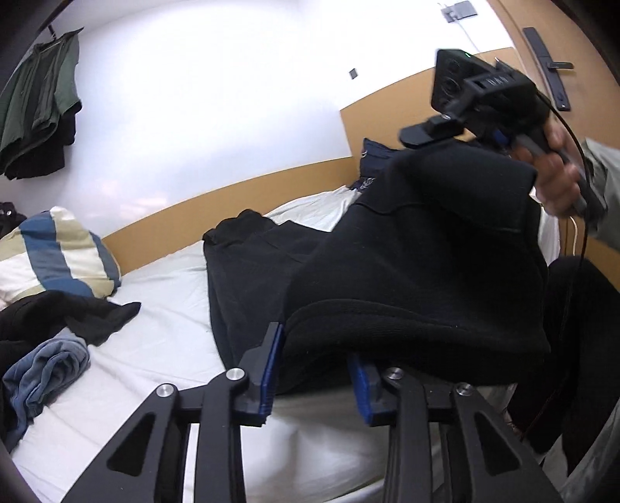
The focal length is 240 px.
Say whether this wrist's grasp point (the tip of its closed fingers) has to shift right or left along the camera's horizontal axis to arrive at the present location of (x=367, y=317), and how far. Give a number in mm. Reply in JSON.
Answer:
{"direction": "right", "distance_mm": 23}

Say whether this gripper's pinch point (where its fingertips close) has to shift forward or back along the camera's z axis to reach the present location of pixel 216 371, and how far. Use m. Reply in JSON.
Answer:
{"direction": "forward", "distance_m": 0.062}

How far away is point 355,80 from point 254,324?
1449 millimetres

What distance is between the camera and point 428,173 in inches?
4.87

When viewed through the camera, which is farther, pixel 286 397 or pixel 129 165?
pixel 129 165

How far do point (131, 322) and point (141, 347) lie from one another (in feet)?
0.450

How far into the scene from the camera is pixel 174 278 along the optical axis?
21.63 inches

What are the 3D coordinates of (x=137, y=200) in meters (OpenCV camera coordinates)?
(-0.853, -0.320, 0.899)

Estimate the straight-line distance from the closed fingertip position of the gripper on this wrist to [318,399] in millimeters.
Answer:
60

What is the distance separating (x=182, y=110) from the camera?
88.5 cm

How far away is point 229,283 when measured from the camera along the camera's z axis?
35.1 centimetres

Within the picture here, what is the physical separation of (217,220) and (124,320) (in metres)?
0.809

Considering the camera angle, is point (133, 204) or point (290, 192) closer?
point (133, 204)

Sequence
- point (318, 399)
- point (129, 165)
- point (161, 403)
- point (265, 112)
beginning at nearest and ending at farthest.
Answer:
point (161, 403), point (318, 399), point (129, 165), point (265, 112)

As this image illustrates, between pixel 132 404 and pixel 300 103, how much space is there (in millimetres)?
1489

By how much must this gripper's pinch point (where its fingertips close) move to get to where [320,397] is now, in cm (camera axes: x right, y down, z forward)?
(0.5, 5.7, 1.7)

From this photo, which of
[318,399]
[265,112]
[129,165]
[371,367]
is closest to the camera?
[371,367]

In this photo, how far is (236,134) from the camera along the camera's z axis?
1054 millimetres

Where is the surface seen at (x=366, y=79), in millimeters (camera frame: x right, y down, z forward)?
(302, -1044, 1008)

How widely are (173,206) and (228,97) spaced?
64.5cm

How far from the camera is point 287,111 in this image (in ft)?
3.738

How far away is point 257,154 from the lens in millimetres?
1133

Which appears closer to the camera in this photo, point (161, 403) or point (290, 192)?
point (161, 403)

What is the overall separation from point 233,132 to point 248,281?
1047mm

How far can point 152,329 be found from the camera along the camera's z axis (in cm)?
30.5

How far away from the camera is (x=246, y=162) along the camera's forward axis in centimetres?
111.8

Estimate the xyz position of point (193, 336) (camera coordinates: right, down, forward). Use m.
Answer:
(-0.150, 0.088, 0.263)
